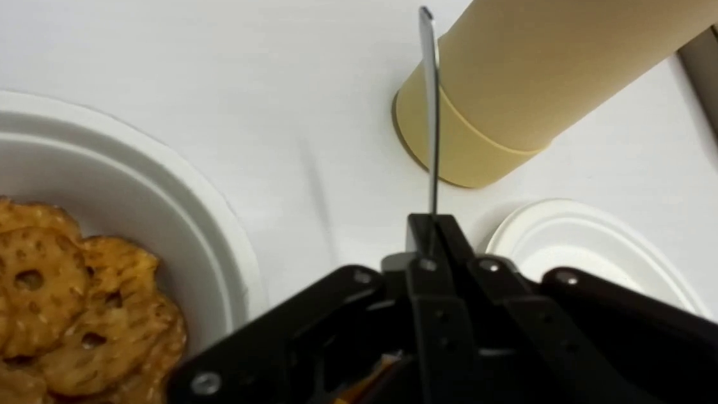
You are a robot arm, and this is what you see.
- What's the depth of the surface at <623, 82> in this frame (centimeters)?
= 23.5
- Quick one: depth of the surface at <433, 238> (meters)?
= 0.148
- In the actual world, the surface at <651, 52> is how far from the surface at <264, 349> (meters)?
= 0.216
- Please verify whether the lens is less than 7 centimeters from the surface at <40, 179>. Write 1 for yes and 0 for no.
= 0
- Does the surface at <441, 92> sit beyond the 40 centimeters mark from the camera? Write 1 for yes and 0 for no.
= 0
